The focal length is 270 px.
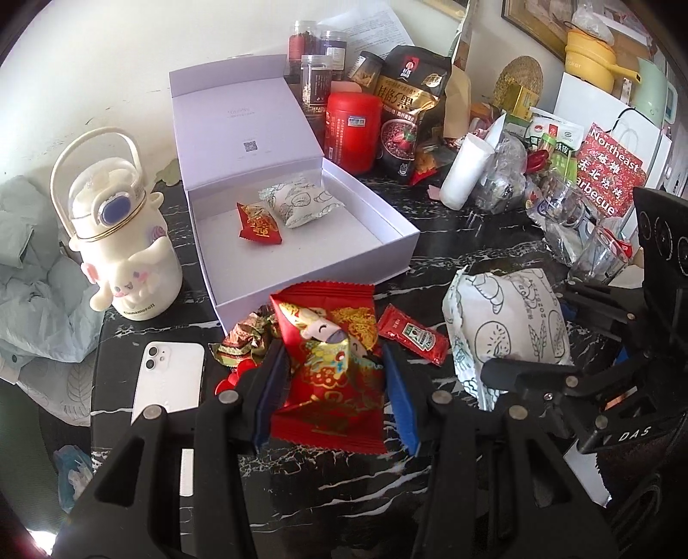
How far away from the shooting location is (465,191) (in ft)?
1.328

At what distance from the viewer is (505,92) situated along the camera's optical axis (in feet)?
1.554

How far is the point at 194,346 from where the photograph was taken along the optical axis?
219 millimetres

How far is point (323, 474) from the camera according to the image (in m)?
0.163

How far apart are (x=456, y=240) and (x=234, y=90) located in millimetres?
468

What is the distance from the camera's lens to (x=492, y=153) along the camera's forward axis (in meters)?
0.338

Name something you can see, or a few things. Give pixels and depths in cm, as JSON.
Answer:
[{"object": "black marbled counter", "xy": [495, 241], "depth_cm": 38.3}]

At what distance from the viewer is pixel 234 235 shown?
33.5cm

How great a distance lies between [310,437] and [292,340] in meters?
0.042

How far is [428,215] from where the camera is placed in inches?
16.14

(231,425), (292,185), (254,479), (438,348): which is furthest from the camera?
(292,185)

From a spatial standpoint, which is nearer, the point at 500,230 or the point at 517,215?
the point at 500,230

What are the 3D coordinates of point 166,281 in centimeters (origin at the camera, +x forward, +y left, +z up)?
(22.2, 16.7, -0.6)

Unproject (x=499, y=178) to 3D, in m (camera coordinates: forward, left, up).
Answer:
(0.373, -0.284, 0.169)

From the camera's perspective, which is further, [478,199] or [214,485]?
[478,199]

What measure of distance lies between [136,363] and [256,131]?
0.369 meters

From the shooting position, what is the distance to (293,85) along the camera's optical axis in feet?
1.456

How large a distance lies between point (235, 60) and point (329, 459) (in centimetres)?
58.3
